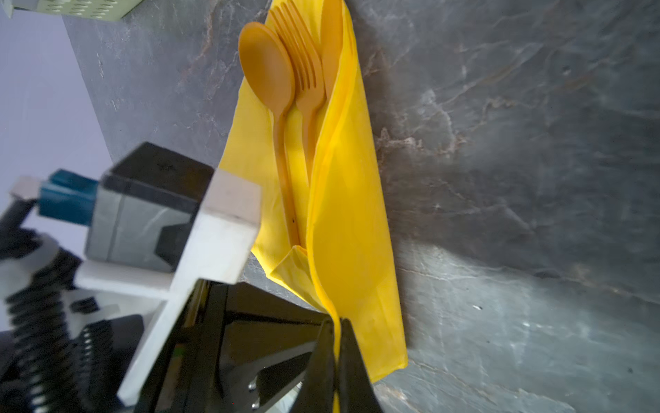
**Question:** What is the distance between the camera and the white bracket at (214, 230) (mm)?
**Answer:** The depth is 78mm.

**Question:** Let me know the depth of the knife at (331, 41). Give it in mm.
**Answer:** Looks like 111mm.

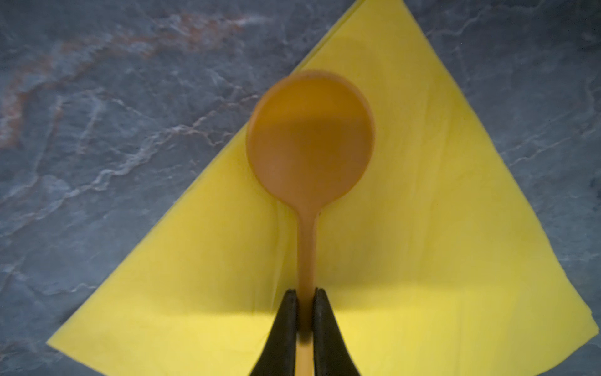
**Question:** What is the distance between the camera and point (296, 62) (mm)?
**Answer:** The depth is 77mm.

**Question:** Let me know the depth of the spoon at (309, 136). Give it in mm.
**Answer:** Looks like 71mm.

